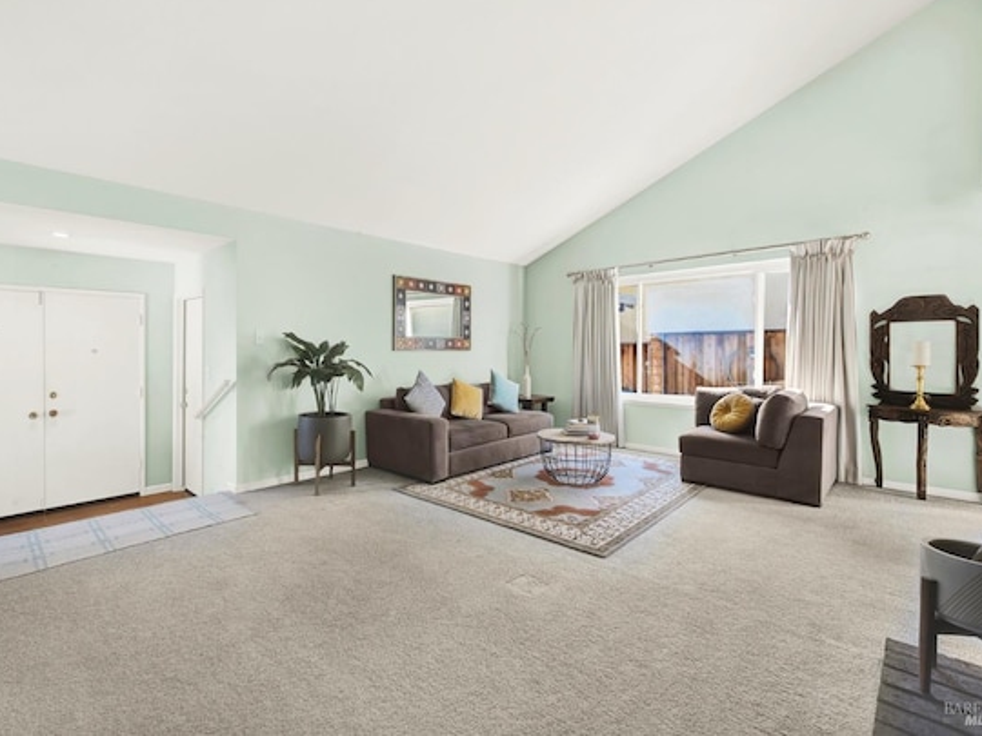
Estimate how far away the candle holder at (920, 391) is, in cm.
410.0
